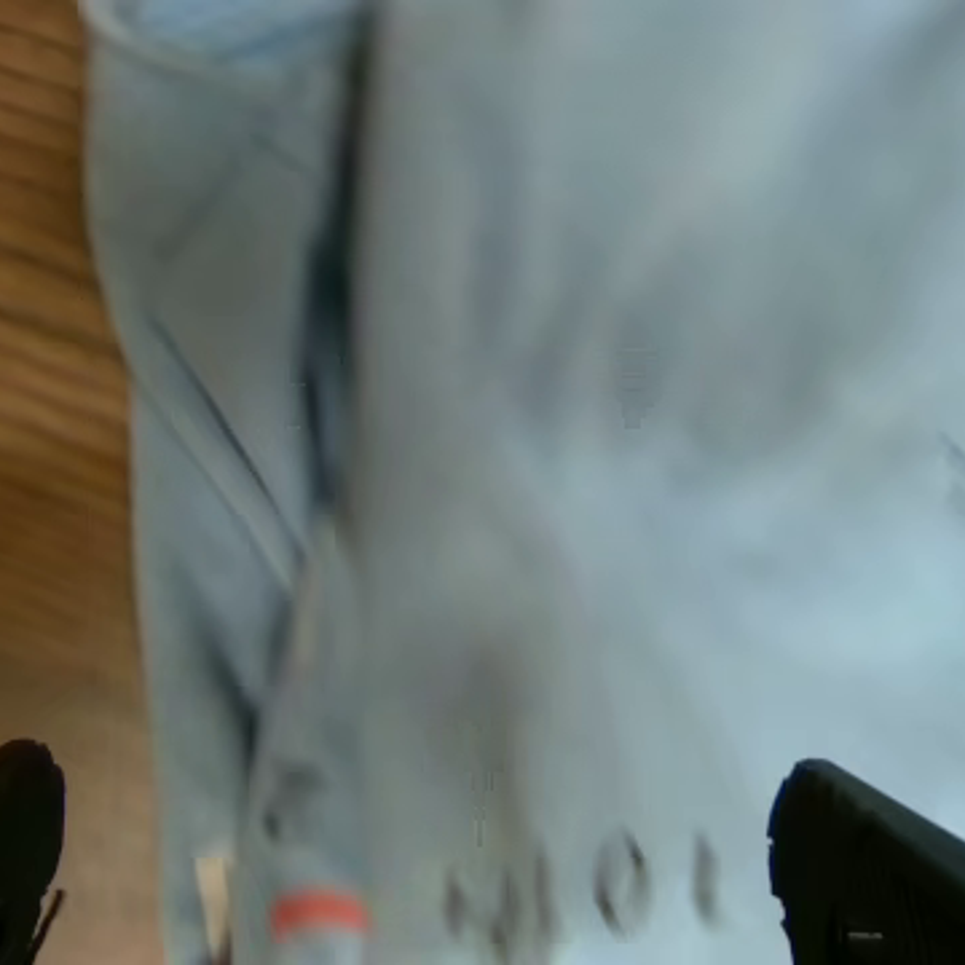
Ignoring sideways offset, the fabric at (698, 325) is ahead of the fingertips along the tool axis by 0.09 m.
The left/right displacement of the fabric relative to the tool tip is 0.05 m right.
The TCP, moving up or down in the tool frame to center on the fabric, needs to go 0.03 m up.
